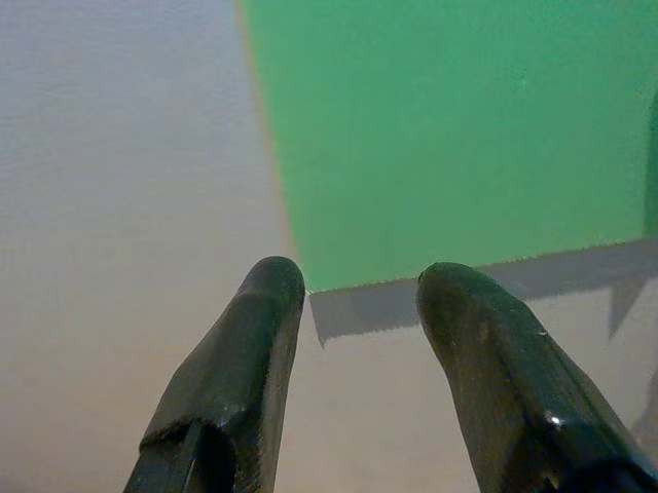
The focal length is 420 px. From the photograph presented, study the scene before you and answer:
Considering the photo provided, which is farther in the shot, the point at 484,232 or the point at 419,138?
the point at 484,232

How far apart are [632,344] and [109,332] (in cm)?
42.3

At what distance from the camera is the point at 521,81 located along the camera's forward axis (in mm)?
206

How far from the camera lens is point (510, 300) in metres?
0.07

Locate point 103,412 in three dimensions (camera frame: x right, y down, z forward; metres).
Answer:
(-0.194, 0.142, 0.353)

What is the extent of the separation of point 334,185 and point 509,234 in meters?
0.12

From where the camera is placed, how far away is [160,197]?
9.44 inches

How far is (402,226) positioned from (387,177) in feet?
0.11

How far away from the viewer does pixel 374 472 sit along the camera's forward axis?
18.10 inches

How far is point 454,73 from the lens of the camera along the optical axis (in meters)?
0.20

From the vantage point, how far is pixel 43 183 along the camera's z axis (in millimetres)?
230

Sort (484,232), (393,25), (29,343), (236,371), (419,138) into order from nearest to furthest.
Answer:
1. (236,371)
2. (393,25)
3. (419,138)
4. (484,232)
5. (29,343)

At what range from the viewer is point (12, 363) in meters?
0.31

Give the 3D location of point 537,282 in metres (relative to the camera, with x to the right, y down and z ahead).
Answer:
(0.147, 0.027, 0.299)

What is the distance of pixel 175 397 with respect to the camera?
6.2cm

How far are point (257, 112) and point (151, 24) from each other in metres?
0.06

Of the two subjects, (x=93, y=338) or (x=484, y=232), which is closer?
(x=484, y=232)

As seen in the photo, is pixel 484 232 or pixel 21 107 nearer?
pixel 21 107

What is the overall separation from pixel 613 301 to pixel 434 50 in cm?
25.0

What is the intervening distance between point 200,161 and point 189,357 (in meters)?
0.18

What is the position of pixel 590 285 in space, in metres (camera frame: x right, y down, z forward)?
(0.190, 0.029, 0.306)

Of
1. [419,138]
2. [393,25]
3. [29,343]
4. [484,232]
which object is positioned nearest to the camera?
[393,25]

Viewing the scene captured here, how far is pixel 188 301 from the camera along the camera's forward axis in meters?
0.29
